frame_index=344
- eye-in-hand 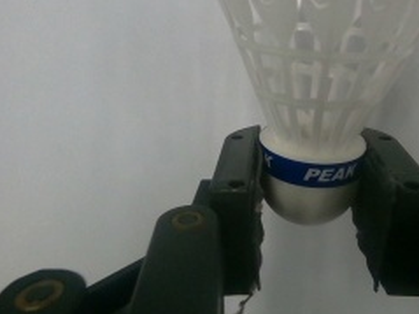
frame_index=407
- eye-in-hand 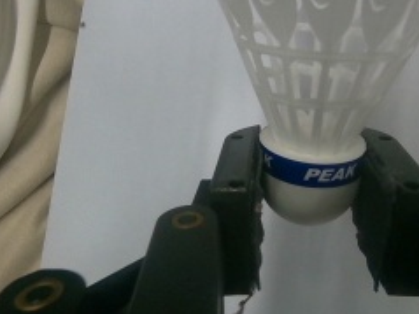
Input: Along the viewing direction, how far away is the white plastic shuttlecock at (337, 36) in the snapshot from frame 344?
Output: 5.9 cm
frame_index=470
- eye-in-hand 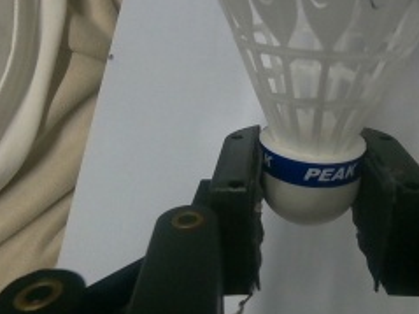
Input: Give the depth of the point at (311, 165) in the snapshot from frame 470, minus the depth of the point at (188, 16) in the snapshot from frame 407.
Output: -10.7 cm
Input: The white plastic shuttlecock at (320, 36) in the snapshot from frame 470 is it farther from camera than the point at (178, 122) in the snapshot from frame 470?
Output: Nope
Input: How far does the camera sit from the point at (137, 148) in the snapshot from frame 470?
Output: 18.1 cm
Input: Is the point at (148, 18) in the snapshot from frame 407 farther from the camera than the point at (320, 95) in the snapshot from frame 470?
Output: Yep
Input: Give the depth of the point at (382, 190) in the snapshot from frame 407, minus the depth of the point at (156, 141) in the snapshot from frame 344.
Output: -8.7 cm
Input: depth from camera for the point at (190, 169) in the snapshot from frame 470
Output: 18.0 cm
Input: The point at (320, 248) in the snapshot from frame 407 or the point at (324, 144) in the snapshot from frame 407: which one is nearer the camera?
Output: The point at (324, 144) in the snapshot from frame 407
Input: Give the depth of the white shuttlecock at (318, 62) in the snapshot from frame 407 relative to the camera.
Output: 6.0 cm
